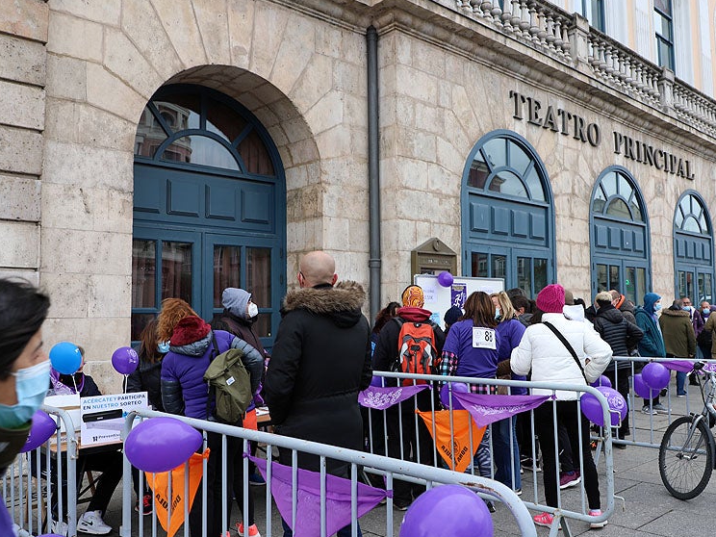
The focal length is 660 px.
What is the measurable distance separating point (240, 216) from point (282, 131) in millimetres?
1337

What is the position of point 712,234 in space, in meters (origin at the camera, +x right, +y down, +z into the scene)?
(9.92, -0.96, 17.76)

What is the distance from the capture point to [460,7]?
10.2 m

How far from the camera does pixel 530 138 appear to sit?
1183cm

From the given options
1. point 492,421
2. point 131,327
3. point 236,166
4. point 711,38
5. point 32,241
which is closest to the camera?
point 492,421

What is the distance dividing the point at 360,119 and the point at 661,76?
9.63 metres

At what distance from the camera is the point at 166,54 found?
7.74 meters

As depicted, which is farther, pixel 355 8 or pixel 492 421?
pixel 355 8

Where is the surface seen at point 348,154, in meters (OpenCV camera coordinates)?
(-0.12, -1.62, 9.36)

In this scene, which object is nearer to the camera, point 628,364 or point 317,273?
point 317,273

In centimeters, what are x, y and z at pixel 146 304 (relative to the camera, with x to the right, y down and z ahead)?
(-252, 43, 803)

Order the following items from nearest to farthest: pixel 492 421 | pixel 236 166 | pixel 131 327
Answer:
pixel 492 421
pixel 131 327
pixel 236 166

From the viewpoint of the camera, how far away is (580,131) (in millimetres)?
12969

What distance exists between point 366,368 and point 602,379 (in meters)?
3.65

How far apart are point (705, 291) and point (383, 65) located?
12.6 metres

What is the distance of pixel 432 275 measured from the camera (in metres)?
9.52

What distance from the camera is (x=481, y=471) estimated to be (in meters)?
5.76

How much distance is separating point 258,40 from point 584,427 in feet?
20.6

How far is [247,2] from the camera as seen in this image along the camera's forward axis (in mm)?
8436

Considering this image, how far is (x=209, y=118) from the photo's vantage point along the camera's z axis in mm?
8864

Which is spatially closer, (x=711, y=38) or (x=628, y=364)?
(x=628, y=364)

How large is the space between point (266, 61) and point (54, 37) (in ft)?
8.36

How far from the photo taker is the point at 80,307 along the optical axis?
6.88m
